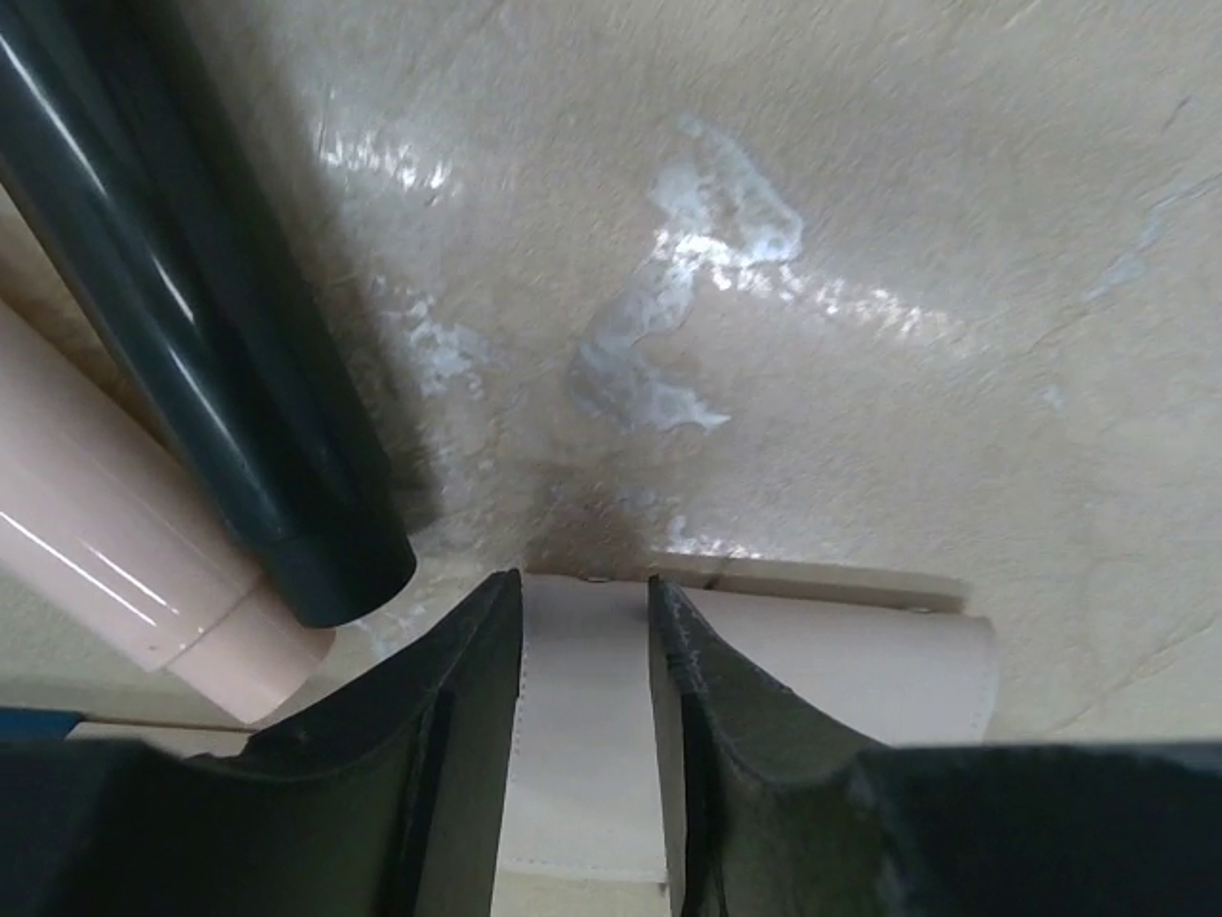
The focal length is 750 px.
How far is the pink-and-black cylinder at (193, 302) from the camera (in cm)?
11.0
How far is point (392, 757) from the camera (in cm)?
6.6
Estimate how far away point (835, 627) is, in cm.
16.3
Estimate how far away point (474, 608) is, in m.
0.120
